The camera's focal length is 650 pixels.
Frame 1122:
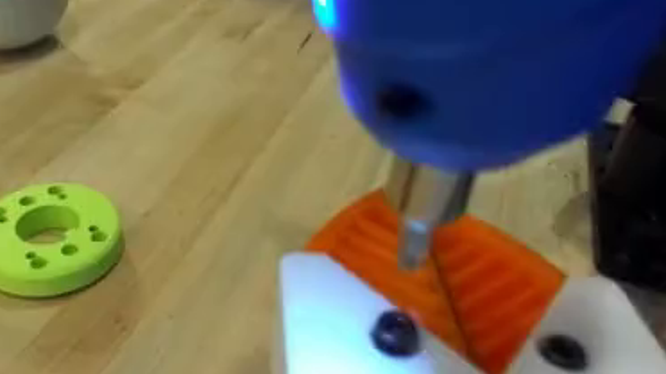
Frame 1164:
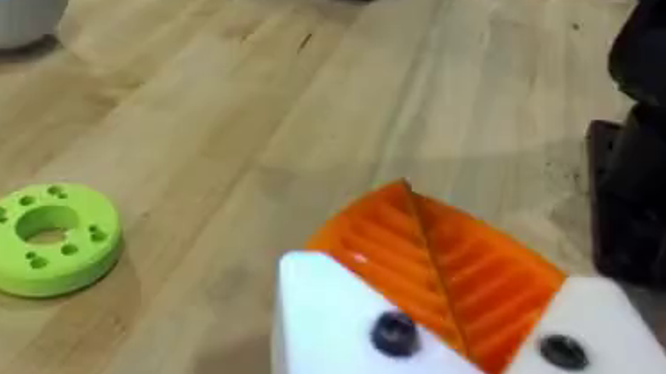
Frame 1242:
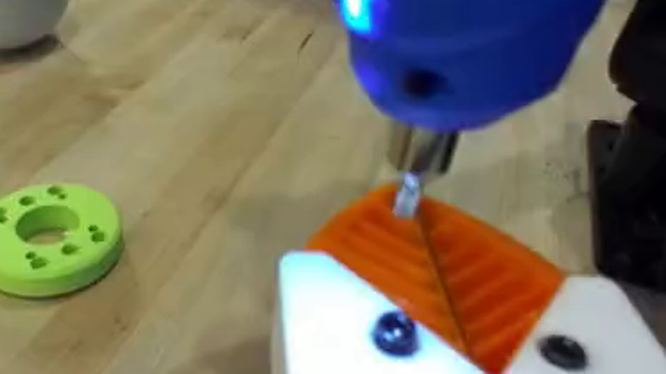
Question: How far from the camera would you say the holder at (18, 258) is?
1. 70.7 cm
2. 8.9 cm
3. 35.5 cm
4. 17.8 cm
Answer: 3.

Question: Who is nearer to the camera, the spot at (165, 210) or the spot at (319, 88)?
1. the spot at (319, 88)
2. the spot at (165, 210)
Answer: 2.

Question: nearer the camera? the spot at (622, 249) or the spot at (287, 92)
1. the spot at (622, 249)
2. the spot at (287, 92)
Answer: 1.

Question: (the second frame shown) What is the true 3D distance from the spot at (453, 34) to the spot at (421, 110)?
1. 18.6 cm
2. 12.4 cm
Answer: 1.

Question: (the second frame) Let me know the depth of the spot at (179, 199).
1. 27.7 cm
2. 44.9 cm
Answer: 2.

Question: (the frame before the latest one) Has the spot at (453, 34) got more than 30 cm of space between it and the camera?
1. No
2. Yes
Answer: 2.

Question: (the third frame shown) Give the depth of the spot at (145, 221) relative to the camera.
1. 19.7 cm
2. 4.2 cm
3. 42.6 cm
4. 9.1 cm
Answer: 3.

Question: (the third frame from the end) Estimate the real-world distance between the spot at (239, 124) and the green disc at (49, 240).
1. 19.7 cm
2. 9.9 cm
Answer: 1.

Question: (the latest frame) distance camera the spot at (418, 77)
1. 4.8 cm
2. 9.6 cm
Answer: 2.

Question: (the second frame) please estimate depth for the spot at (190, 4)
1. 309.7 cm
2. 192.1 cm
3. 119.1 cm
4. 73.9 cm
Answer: 4.

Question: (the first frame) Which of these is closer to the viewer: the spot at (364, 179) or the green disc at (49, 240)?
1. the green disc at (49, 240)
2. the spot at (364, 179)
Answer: 1.

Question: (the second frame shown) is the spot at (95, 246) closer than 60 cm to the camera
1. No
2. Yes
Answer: 2.

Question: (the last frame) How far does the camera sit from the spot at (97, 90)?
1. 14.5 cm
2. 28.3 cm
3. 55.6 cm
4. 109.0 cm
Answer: 3.

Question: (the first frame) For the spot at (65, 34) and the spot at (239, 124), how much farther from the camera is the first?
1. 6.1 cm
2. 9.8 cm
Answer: 2.

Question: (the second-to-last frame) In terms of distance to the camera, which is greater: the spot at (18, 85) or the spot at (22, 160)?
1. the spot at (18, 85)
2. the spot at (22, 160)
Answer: 1.

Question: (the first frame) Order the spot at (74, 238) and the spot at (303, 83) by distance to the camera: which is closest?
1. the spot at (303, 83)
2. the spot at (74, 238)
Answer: 2.

